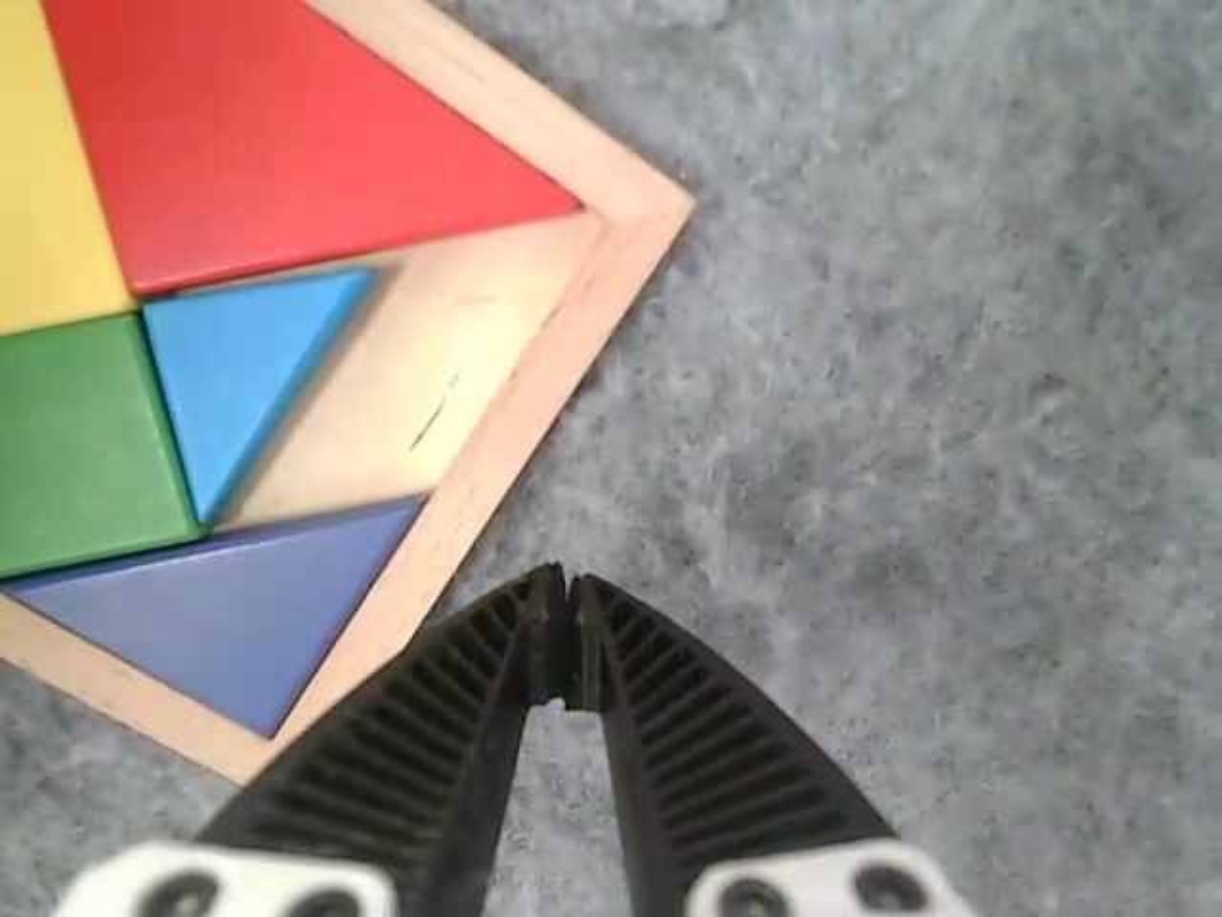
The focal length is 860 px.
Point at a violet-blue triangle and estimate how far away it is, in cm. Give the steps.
Location: (230, 612)
Opposite edges: (210, 538), (250, 730)
Apparent span = sqrt((250 - 210)^2 + (730 - 538)^2) = 196 px
Physical span ≈ 3.3 cm
Depth = focal length * physical span / apparent span = 860 * 3.3 / 196 = 14.5 cm
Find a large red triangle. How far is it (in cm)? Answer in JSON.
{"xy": [287, 132], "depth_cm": 12.5}
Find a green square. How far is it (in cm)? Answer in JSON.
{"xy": [75, 440], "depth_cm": 13.3}
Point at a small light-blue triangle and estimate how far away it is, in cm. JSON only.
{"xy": [239, 375], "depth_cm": 13.3}
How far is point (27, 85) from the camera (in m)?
0.122
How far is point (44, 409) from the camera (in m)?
0.131
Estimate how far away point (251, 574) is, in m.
0.139
